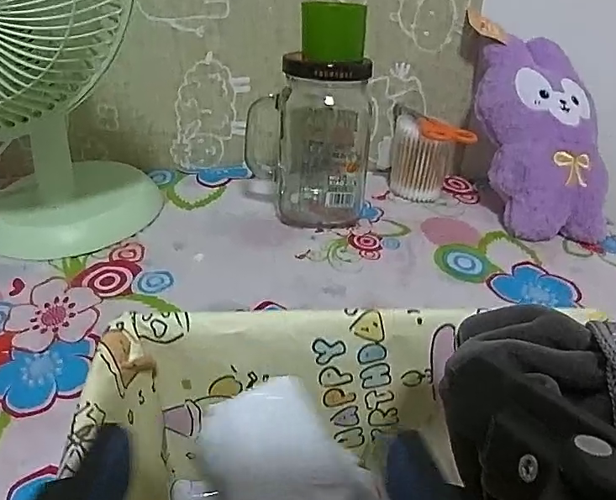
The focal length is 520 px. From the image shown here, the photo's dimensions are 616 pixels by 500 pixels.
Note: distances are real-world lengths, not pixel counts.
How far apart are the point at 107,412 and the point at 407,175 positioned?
41.0 cm

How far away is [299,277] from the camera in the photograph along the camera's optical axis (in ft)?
1.229

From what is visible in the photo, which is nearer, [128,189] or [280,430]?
[280,430]

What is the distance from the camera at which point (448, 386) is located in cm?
11.8

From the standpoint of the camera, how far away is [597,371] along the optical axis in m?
0.105

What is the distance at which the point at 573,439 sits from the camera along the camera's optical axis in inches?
2.86

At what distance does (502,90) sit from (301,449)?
45.1cm

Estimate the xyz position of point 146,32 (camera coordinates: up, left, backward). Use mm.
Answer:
(223, 156, -471)

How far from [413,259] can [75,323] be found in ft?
0.841

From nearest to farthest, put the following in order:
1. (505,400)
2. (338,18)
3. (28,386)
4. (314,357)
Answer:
(505,400) → (314,357) → (28,386) → (338,18)

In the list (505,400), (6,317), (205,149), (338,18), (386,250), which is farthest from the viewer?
(205,149)

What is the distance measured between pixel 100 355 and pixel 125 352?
0.46 inches

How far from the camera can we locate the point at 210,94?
0.513 m

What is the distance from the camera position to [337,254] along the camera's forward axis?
15.97 inches

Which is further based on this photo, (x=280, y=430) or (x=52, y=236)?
(x=52, y=236)

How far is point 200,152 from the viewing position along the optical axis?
543 mm

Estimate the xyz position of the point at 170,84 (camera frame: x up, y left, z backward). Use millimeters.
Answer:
(173, 138, -502)

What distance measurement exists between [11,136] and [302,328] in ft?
0.916

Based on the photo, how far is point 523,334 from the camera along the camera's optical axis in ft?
0.385

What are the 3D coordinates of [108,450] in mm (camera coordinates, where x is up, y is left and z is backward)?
(-40, 40, -93)

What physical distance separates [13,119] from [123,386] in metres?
0.249

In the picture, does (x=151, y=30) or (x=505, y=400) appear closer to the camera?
(x=505, y=400)

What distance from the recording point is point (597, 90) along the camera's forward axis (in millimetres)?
542
